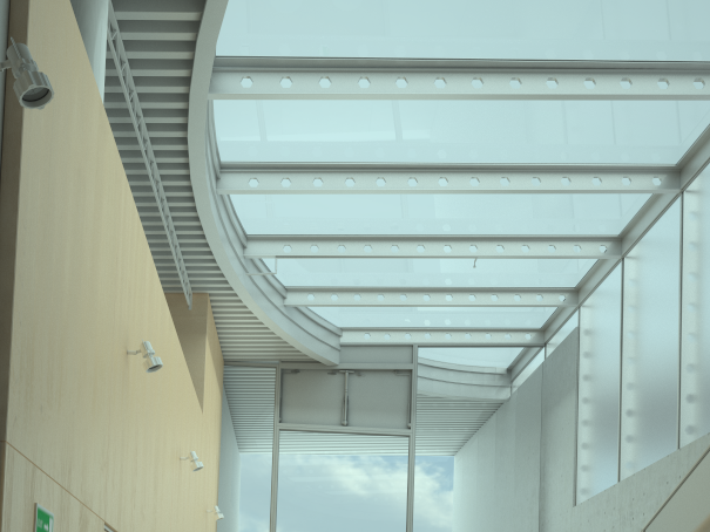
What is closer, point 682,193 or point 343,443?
point 682,193

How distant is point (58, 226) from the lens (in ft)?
14.9

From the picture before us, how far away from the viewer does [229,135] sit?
9.71m

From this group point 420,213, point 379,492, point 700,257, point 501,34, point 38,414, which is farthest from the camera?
point 379,492

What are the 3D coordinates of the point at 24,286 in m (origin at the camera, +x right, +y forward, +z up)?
(-1.24, 3.95, -0.08)

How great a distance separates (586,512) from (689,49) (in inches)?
221

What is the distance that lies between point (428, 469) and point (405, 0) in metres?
7.96

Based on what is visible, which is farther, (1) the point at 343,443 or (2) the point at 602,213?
(1) the point at 343,443

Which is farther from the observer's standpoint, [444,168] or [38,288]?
[444,168]

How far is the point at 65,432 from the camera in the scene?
4.54m

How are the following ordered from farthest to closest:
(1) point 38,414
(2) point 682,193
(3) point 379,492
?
(3) point 379,492
(2) point 682,193
(1) point 38,414

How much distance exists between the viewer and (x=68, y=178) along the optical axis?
4792 mm

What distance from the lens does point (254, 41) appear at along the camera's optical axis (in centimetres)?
840

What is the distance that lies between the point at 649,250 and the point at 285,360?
5709 mm

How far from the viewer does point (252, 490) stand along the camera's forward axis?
14.2m

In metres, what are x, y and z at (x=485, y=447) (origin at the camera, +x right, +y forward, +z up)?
(1.92, 14.67, -2.54)

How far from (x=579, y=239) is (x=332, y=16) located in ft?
16.5

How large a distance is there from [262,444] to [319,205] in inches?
181

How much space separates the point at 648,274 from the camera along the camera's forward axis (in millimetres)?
11175

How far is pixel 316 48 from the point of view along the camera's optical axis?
8.52 meters

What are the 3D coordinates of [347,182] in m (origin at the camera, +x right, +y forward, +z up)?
(-0.07, 10.66, 0.76)

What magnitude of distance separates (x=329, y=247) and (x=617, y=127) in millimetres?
3505

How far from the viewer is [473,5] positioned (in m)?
8.09
